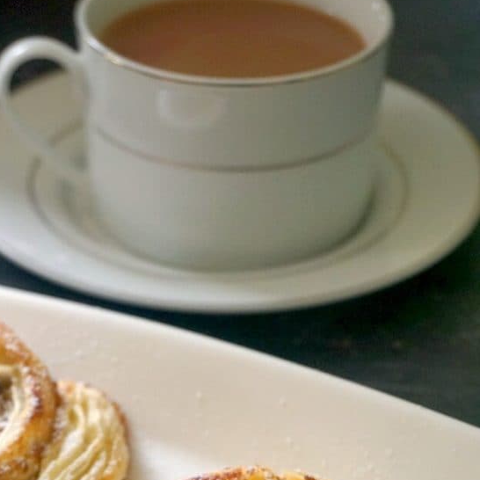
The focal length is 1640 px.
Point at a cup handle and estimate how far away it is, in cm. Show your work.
Location: (8, 106)
Endpoints: (22, 40), (74, 188)
Size in pixels = √((74 - 22)² + (188 - 40)²) = 157 px
True size ≈ 4.2 cm
Distance from the camera = focal length × true size / size in pixels = 1640 × 4.2 / 157 = 43.9 cm
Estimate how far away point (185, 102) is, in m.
0.391
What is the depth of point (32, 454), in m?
0.356
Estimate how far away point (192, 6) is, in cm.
44.1
